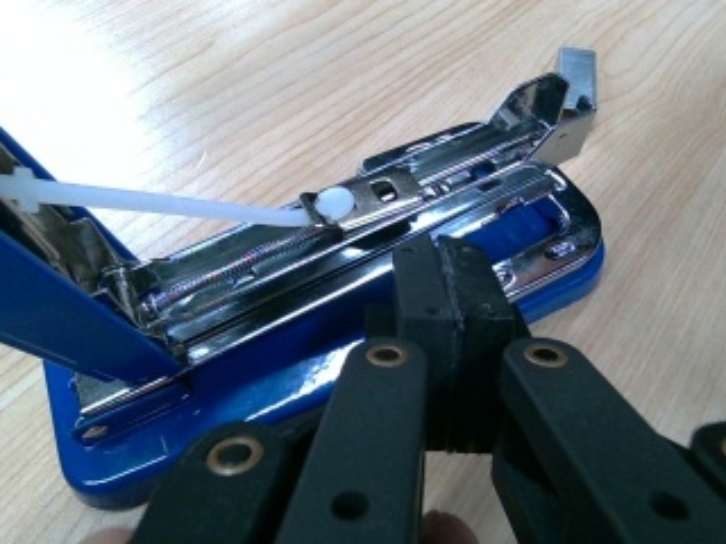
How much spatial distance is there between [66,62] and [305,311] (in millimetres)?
159

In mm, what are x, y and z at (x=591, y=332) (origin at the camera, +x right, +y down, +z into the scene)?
(57, 15, 120)

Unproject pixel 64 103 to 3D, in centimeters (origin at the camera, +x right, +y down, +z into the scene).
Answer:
(-10.5, -5.9, 17.7)

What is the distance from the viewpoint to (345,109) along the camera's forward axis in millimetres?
170

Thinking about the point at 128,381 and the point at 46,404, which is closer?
the point at 128,381

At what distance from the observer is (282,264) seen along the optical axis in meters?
0.100

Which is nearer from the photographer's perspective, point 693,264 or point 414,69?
point 693,264

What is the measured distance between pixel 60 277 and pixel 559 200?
0.106 m

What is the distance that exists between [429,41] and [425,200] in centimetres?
11.3

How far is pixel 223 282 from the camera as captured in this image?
9.7 cm

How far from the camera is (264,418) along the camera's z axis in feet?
0.327

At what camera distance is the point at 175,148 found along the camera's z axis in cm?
16.2

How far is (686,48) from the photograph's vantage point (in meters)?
0.184

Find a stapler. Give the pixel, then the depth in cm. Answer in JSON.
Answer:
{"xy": [359, 282], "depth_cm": 10.1}

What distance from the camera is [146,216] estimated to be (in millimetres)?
146

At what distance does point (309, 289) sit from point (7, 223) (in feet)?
0.168

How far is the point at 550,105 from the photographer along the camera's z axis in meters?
0.110

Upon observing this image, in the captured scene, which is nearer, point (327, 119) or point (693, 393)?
point (693, 393)
